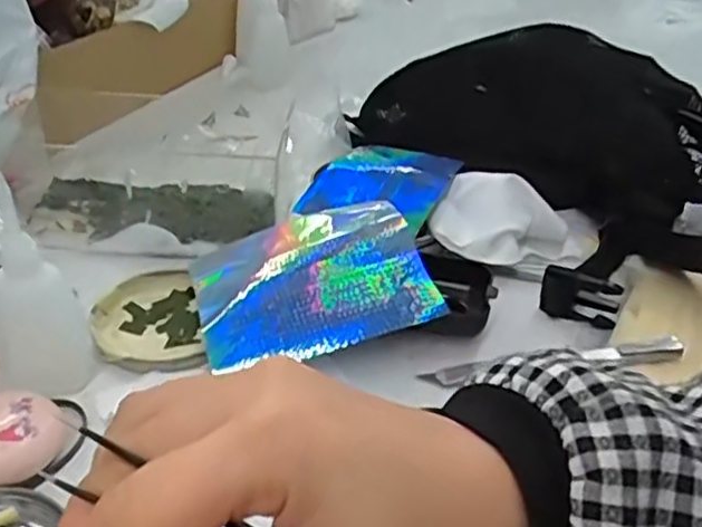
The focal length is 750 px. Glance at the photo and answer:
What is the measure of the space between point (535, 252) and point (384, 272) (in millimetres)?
126

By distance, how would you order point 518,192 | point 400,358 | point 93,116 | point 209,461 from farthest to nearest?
point 93,116
point 518,192
point 400,358
point 209,461

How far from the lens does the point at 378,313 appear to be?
39.1cm

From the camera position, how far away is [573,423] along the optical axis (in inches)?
8.39

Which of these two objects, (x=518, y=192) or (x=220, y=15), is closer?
(x=518, y=192)

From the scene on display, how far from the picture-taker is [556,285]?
42.4 cm

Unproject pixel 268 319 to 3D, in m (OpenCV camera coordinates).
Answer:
(-0.043, 0.029, 0.391)

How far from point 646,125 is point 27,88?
1.338ft

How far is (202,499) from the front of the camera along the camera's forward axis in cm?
17.8

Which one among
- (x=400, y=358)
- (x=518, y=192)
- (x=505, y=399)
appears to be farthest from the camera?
(x=518, y=192)

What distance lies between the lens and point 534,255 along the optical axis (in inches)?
18.87

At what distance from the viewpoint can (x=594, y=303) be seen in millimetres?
418

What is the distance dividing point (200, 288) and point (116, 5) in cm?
31.1

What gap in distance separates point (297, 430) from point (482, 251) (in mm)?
303

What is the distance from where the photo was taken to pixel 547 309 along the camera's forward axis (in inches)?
17.02

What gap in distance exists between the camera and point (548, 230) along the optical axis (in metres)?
0.487

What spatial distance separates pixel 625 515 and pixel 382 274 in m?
0.224

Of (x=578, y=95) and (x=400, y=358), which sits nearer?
(x=400, y=358)

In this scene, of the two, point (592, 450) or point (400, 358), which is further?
point (400, 358)

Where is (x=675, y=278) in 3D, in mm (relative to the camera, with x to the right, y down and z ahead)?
(202, 9, 468)

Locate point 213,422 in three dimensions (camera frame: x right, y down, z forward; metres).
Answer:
(-0.034, 0.040, 0.187)

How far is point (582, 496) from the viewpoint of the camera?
20.2 centimetres

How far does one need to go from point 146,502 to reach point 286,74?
0.568 metres
